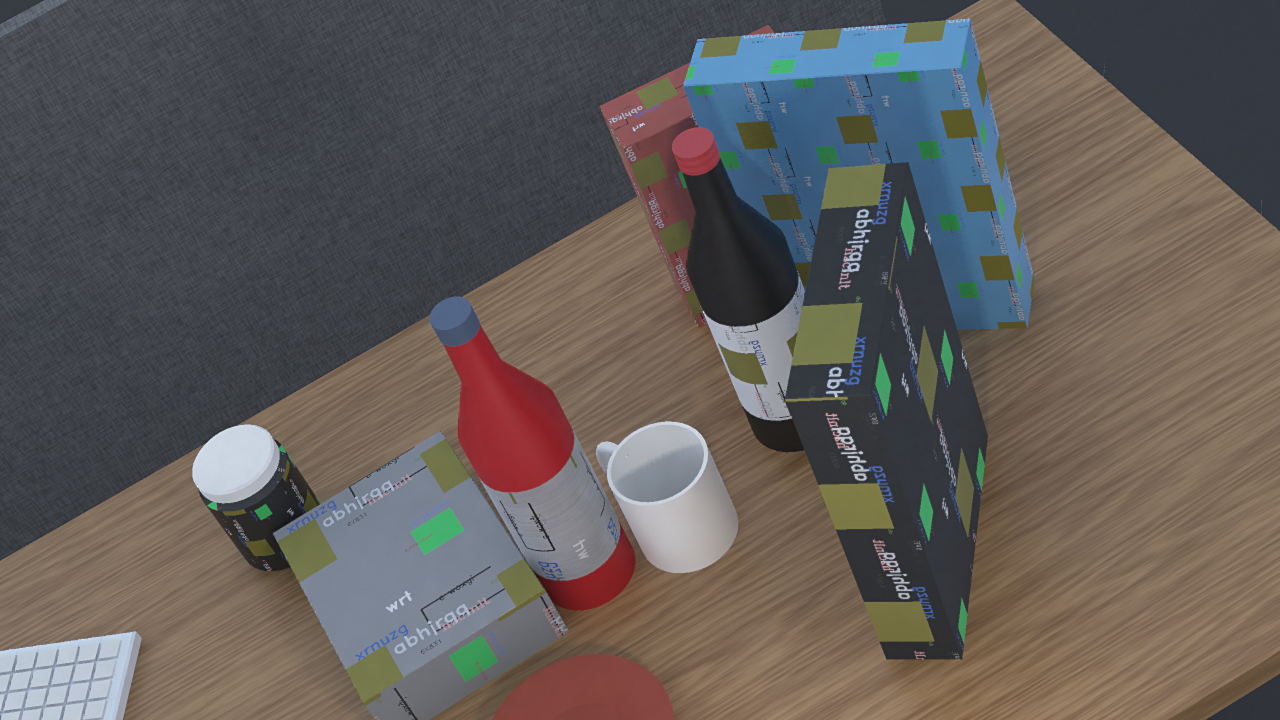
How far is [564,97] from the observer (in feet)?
7.485

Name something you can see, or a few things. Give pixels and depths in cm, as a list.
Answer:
- bottle (743, 289): 156.2 cm

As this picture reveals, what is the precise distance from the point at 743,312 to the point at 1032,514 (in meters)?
0.258

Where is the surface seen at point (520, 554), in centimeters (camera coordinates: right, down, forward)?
(-8.9, 14.6, 163.3)

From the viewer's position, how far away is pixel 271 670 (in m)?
1.709

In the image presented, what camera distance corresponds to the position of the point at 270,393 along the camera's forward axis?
2351 mm

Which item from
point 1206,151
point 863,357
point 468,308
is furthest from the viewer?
point 1206,151

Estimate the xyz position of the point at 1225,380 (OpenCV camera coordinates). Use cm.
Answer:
(43.4, 1.5, 161.8)

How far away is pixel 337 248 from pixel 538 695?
80.2 cm

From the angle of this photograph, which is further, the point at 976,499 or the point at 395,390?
the point at 395,390

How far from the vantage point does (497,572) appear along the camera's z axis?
5.343 feet

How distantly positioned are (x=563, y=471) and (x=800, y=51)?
34.6cm

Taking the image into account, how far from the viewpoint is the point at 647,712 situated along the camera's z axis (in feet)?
5.132

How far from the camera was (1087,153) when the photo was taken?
5.944 ft

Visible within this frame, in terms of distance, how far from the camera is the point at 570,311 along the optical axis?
187.2 centimetres

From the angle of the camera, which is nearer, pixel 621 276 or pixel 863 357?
pixel 863 357

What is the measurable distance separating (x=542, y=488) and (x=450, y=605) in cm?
13.6

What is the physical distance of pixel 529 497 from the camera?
5.098 ft
